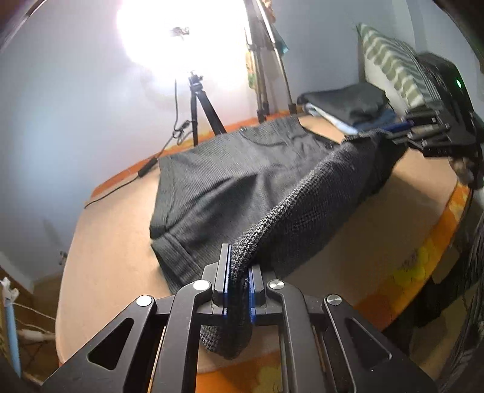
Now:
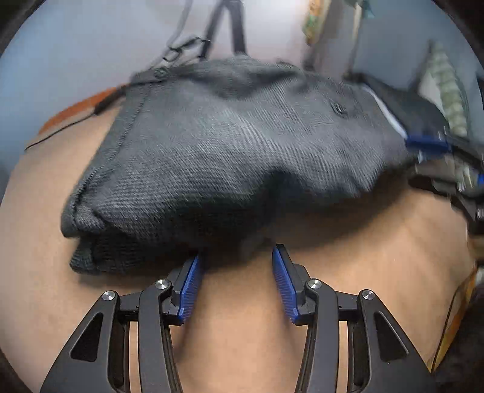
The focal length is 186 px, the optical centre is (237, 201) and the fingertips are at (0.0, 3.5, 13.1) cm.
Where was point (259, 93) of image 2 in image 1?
[238, 150]
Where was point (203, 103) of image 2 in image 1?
[208, 164]
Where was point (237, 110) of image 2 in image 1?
[230, 162]
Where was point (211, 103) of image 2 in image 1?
[213, 163]
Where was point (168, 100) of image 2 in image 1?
[188, 166]
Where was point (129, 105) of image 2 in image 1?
[166, 170]
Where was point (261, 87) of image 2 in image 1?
[237, 147]
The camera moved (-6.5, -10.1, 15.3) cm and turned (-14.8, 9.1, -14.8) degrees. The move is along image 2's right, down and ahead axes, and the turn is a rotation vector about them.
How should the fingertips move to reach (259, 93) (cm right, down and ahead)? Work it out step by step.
Same point in image 1: (238, 150)
Lens distortion: too large to triangulate
Estimated depth ≈ 20.6 cm
Right of the camera ≈ 2.7 cm
Down from the camera ≈ -13.6 cm
From the fingertips = (right, down, depth) − fingertips = (2.7, -13.6, 20.6) − (0.0, 3.5, 13.1) = (2.7, -17.1, 7.5) cm
Is that point where the fingertips would close? no
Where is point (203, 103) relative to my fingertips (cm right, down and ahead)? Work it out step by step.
Same point in image 1: (208, 164)
Lens distortion: too large to triangulate
Estimated depth ≈ 19.2 cm
Right of the camera ≈ -4.0 cm
Down from the camera ≈ -11.4 cm
From the fingertips = (right, down, depth) − fingertips = (-4.0, -11.4, 19.2) − (0.0, 3.5, 13.1) = (-4.0, -14.9, 6.1) cm
Is that point where the fingertips would close? no
